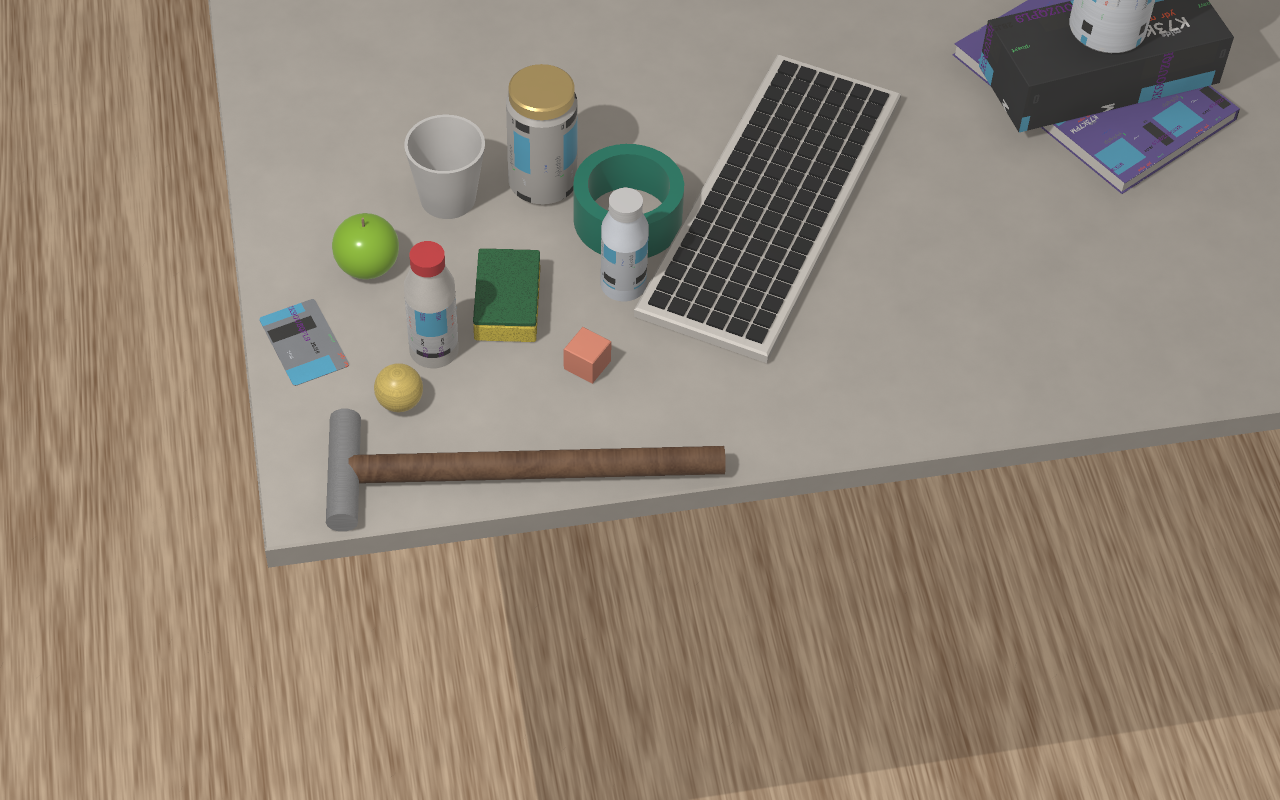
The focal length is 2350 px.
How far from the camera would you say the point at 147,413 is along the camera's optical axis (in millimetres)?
3123

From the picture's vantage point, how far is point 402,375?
6.671 ft

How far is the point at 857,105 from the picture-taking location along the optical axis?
2.277m

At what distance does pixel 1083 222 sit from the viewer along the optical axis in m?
2.216

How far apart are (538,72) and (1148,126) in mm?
601

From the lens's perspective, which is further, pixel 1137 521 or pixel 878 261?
pixel 1137 521

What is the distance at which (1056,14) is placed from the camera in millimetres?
2269

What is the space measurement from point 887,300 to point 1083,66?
1.006 ft

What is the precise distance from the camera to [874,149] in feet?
7.404

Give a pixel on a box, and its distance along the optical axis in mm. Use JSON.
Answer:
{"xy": [1093, 80], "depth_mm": 2236}

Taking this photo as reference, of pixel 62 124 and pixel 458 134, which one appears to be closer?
pixel 458 134

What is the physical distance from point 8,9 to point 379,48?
144.9cm

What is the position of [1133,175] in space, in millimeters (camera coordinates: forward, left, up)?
(2231, -469, 214)

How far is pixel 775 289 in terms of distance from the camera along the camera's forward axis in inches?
84.05

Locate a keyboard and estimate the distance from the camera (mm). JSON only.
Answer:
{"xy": [768, 209], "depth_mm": 2197}

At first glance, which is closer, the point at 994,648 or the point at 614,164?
the point at 614,164

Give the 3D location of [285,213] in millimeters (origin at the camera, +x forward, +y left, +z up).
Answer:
(2198, 332, 175)

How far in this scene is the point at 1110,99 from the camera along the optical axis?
2.268 meters

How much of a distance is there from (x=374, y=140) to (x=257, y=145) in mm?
112
